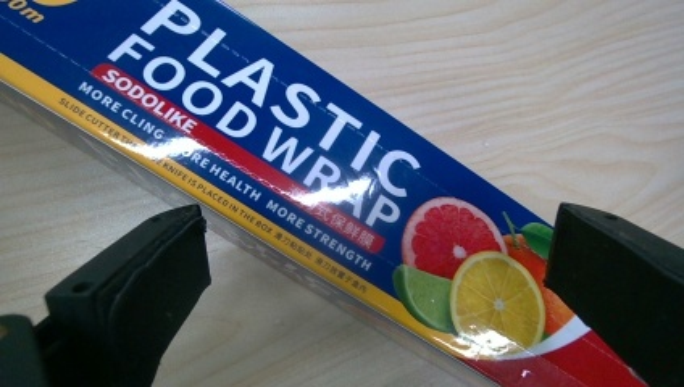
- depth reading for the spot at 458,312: 10 centimetres.
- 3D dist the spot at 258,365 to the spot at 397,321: 6 centimetres.
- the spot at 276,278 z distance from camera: 14 centimetres.
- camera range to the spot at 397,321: 10 centimetres.
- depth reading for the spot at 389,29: 17 centimetres.
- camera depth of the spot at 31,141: 12 centimetres.
